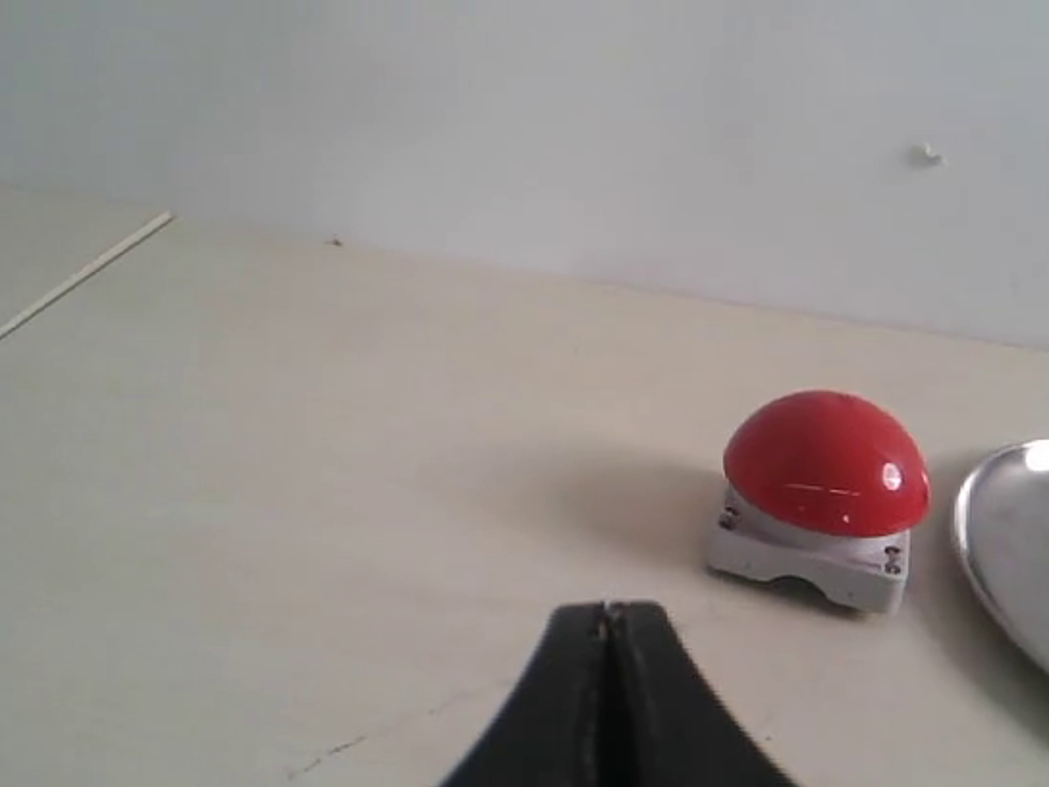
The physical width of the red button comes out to 8 centimetres.
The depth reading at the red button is 35 centimetres.
